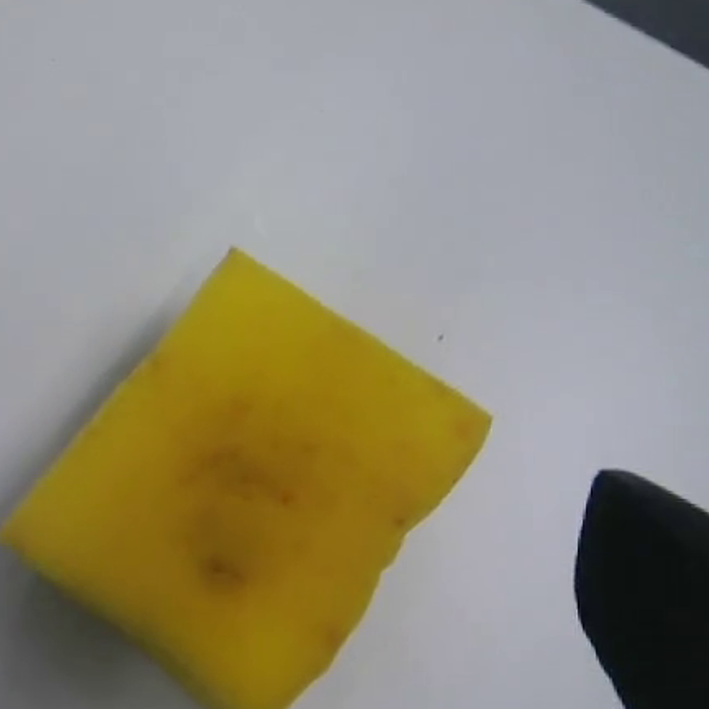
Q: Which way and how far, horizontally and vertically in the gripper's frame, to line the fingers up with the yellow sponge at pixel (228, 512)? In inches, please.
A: left by 0.2; down by 2.5
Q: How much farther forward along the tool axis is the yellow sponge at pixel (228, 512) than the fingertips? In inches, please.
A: 4.5
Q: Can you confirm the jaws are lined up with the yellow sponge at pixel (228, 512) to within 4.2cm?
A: no
